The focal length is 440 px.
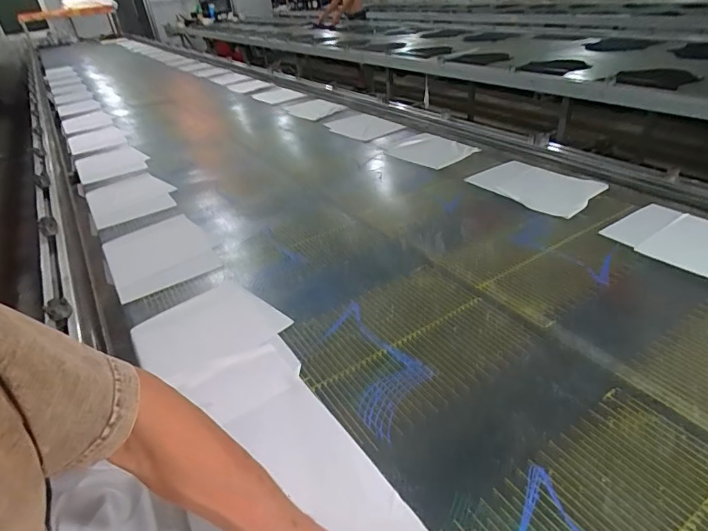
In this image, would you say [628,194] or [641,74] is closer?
[628,194]

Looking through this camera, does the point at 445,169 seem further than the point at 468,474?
Yes

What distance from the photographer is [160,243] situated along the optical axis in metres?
1.018

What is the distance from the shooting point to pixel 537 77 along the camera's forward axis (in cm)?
197.0

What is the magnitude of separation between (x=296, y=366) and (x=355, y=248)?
360mm

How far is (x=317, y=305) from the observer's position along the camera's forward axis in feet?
2.559

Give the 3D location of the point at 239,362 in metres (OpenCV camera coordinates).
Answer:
(-0.179, 0.153, 0.688)

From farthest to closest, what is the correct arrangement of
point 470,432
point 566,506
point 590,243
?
point 590,243 → point 470,432 → point 566,506

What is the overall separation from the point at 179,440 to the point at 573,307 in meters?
0.629

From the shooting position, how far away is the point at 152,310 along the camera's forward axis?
816 millimetres

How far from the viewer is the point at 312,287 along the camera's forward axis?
0.831 m

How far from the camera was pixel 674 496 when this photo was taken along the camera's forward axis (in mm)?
471

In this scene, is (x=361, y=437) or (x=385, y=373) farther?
(x=385, y=373)

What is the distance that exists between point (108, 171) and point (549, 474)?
1.462 m

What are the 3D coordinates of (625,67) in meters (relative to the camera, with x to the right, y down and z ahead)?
(1.142, -0.834, 1.846)

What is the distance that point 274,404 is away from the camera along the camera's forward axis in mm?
624

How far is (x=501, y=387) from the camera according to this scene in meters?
0.610

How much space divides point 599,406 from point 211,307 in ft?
2.081

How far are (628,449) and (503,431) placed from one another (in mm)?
141

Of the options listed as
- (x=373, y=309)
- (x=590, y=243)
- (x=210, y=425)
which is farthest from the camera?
(x=590, y=243)

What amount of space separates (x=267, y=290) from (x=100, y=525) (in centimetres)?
44.2

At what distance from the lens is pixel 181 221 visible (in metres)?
1.083

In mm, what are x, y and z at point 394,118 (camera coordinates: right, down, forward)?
(147, -537, 1598)
